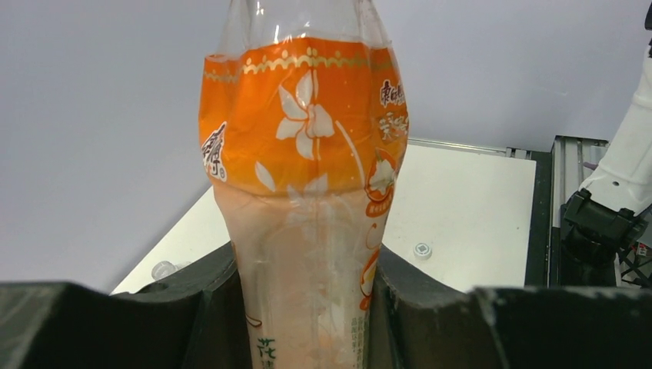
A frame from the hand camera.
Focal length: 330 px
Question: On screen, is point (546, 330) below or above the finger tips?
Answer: below

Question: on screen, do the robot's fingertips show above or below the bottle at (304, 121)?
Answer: below

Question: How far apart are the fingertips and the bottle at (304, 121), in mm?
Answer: 91 mm

